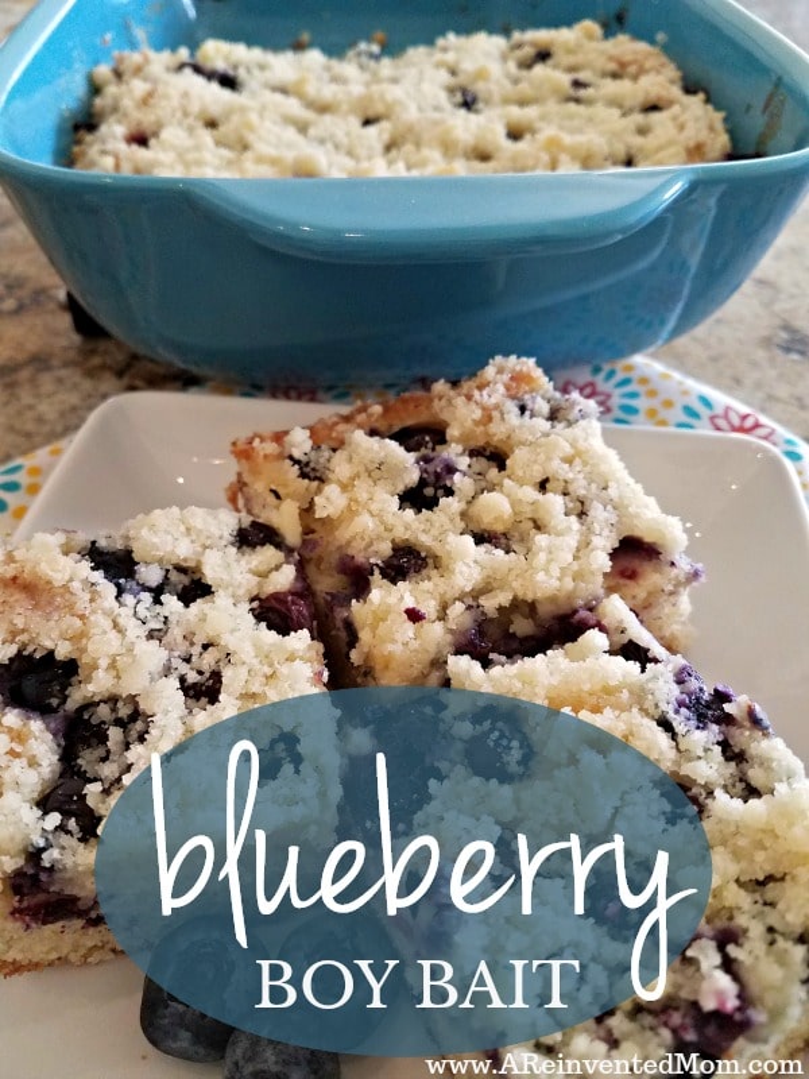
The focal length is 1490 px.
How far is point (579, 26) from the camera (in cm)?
56.1
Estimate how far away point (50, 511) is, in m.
0.425
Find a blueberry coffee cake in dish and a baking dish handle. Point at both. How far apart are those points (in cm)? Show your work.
Blueberry coffee cake in dish: at (402, 107), depth ≈ 52.0 cm
Baking dish handle: at (438, 213), depth ≈ 39.0 cm
Offset in the image plane ≈ 6.6 cm
Depth offset = 52.0 - 39.0 = 13.0 cm
Straight-line distance = √(offset in the image plane² + depth offset²) = √(6.6² + 13.0²) = 14.6 cm
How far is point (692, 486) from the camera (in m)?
0.445
